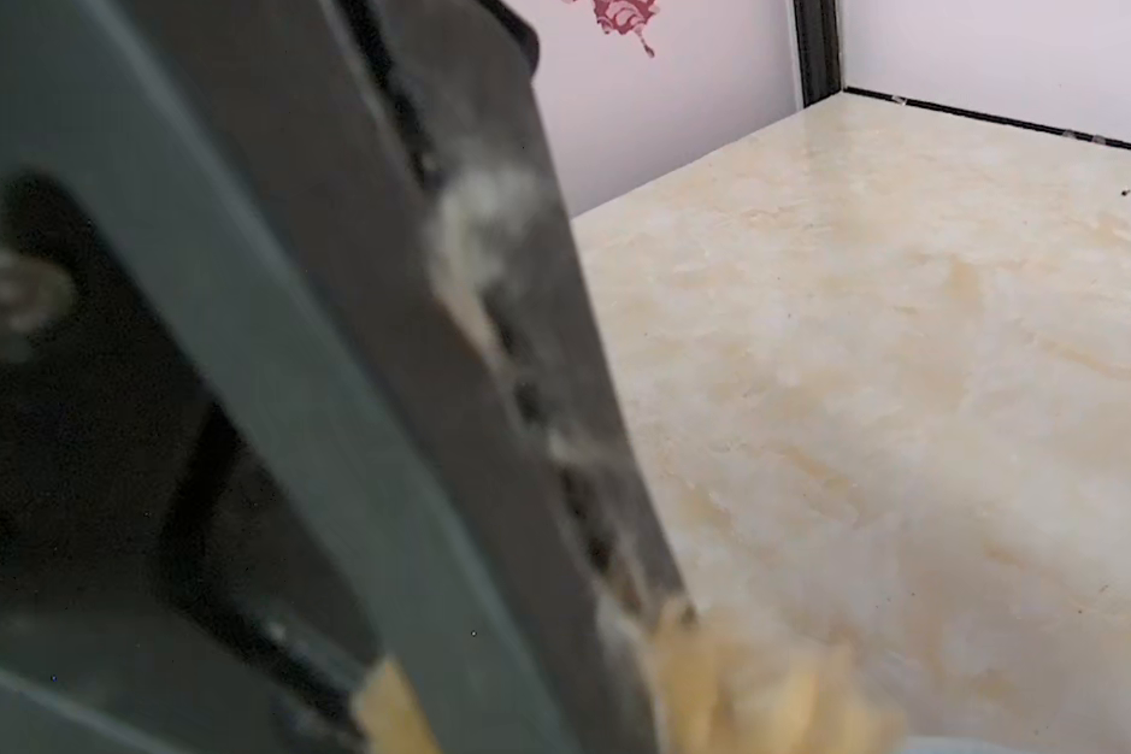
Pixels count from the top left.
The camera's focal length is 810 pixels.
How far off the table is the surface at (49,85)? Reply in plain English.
It's 245 mm up.

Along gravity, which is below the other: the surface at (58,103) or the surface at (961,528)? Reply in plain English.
The surface at (961,528) is lower.

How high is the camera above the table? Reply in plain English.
It's 251 mm up.

